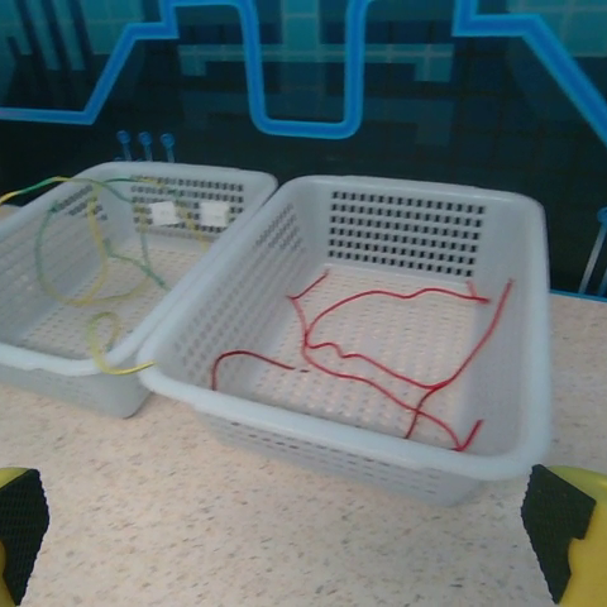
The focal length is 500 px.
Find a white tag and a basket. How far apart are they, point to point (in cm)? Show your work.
White tag: at (214, 211), depth ≈ 62.1 cm
Basket: at (348, 237), depth ≈ 57.3 cm
Gap across the image ≈ 16.6 cm
Depth gap = 62.1 - 57.3 = 4.8 cm
Total distance = √(gap across the image² + depth gap²) = √(16.6² + 4.8²) = 17.3 cm
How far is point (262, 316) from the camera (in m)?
0.489
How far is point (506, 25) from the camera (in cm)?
43.6
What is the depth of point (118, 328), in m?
0.532
